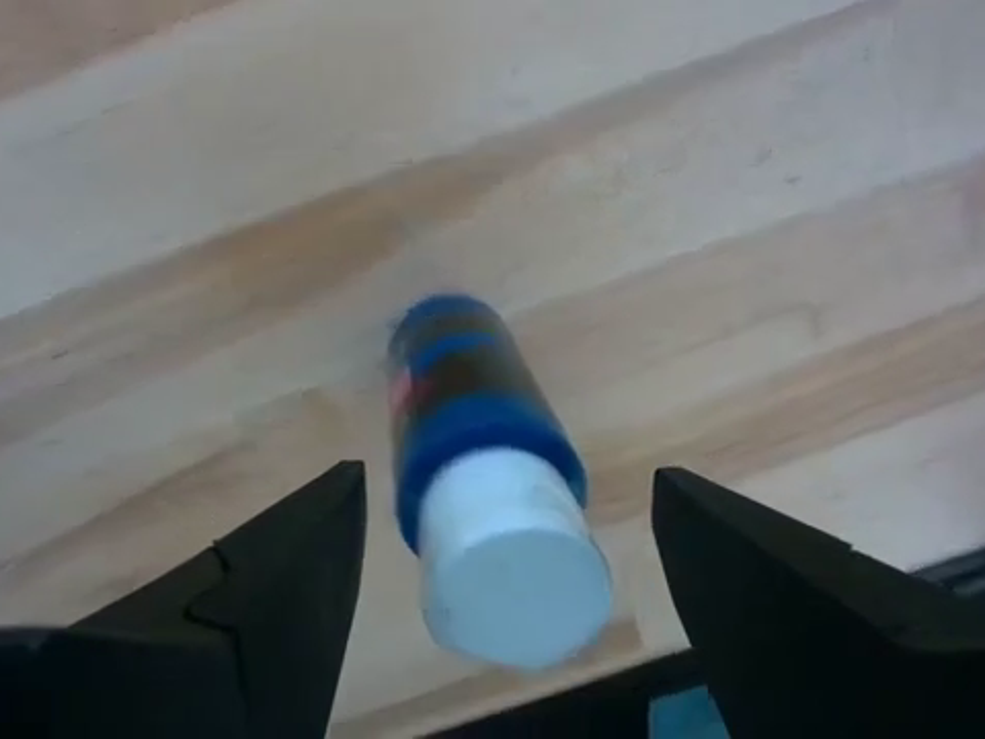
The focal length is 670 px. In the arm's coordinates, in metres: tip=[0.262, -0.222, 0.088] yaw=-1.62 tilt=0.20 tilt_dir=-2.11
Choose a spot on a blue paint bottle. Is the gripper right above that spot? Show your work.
Blue paint bottle: pixel (489, 464)
Going straight down, the gripper lands at: (512, 490)
Gap right in the picture ~ -0.004 m
Gap up in the picture ~ 0.007 m
Picture right, in the arm's axes = (cos(yaw), sin(yaw)) = (cos(-1.62), sin(-1.62)) = (-0.049, -0.999)
Picture up, in the arm's axes = (-sin(yaw), cos(yaw)) = (0.999, -0.049)
Move = gap right * picture right + gap up * picture up = -0.004 * (-0.049, -0.999) + 0.007 * (0.999, -0.049) = (0.007, 0.004) m
Goal = tip + move = (0.262, -0.222) + (0.007, 0.004) = (0.269, -0.218) m
Distance to move = sqrt(0.007**2 + 0.004**2) = 0.008 m
Lined up (within 0.02 m)? 0.008 < 0.02, so yes
